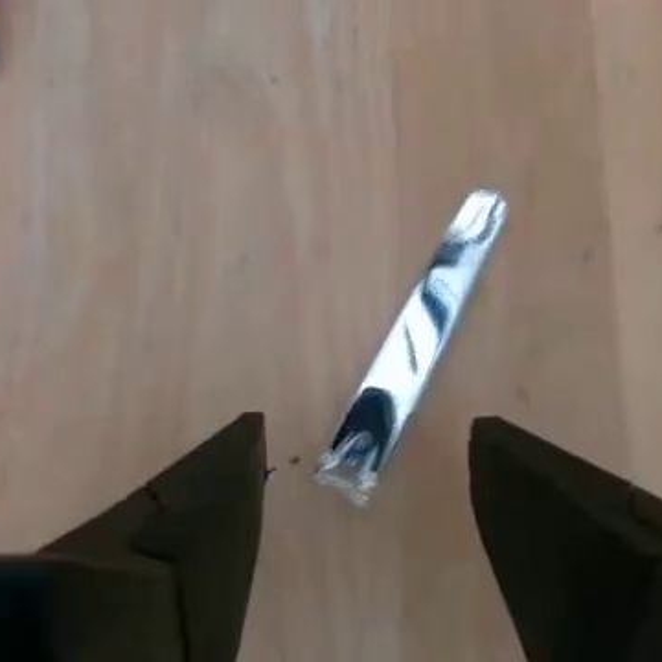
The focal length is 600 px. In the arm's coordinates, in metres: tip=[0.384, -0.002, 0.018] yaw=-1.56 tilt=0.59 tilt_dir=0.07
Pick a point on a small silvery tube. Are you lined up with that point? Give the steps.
Small silvery tube: at (423, 331)
Where the gripper would land: (359, 439)
Error right in the image ~ 0.015 m
Error up in the image ~ 0.024 m
Image right, in the arm's axes = (cos(yaw), sin(yaw)) = (cos(-1.56), sin(-1.56)) = (0.011, -1.000)
Image up, in the arm's axes = (-sin(yaw), cos(yaw)) = (1.000, 0.011)
Move = error right * image right + error up * image up = 0.015 * (0.011, -1.000) + 0.024 * (1.000, 0.011) = (0.024, -0.015) m
Target = tip + move = (0.384, -0.002) + (0.024, -0.015) = (0.408, -0.017) m
Length of the move = sqrt(0.024**2 + (-0.015)**2) = 0.028 m
Lined up (within 0.02 m)? 0.028 >= 0.02, so no
